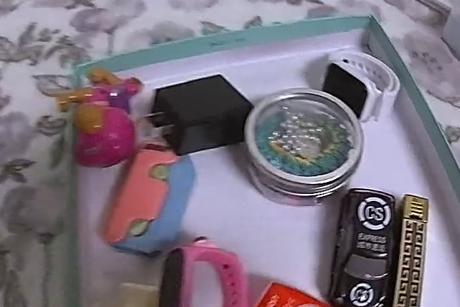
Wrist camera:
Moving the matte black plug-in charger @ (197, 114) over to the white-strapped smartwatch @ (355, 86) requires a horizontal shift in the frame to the right.
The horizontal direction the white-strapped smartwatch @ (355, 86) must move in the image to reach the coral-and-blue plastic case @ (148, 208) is left.
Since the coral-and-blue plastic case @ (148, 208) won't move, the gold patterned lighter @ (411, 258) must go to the left in the image to meet it.
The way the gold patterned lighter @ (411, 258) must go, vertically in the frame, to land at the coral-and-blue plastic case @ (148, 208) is up.
